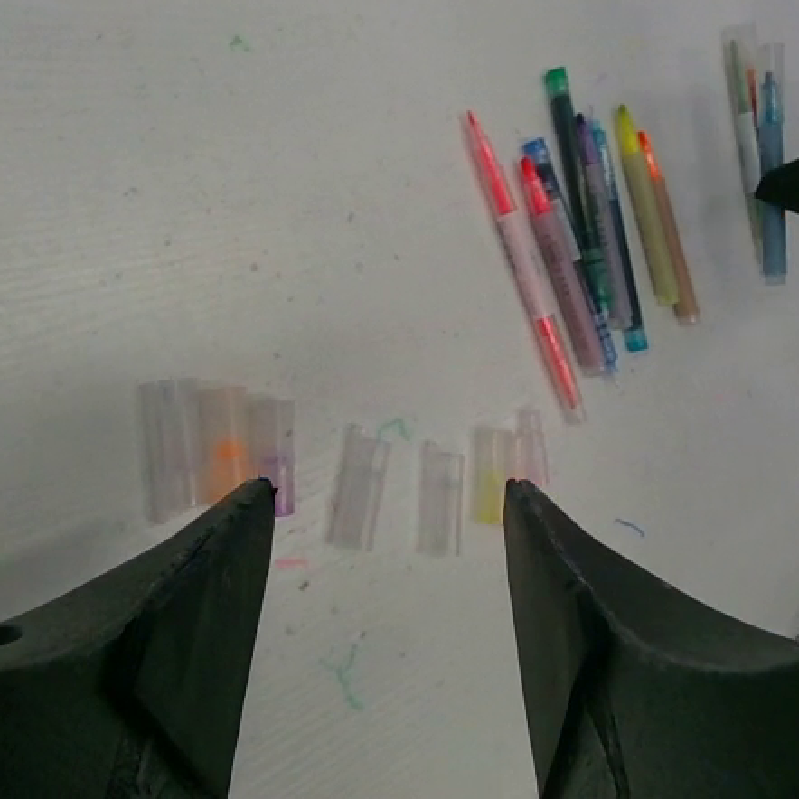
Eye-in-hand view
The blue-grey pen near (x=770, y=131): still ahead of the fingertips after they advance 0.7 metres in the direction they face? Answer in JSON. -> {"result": false}
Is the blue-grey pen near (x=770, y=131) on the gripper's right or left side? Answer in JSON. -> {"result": "right"}
